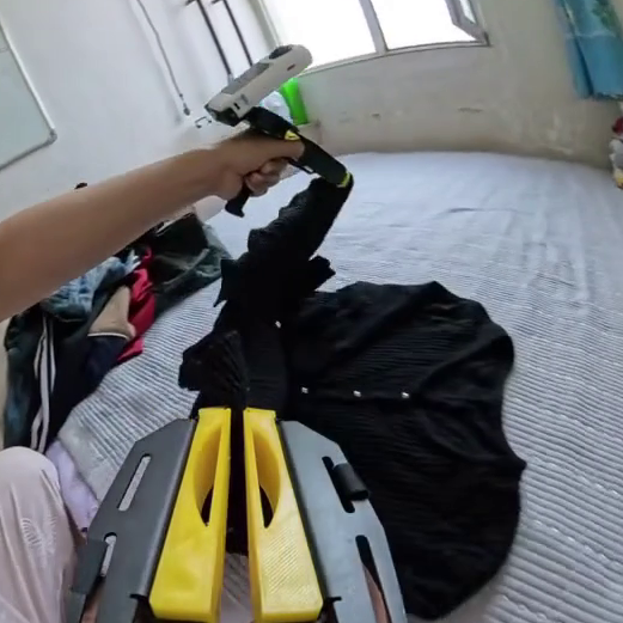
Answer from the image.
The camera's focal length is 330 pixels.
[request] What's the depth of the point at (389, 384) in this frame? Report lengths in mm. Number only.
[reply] 258
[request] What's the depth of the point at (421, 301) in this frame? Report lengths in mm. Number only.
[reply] 350
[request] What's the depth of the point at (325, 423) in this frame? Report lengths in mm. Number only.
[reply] 236
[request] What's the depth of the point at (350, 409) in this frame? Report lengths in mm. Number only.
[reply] 241
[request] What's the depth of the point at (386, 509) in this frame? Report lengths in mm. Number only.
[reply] 179
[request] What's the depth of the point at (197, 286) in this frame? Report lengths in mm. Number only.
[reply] 531
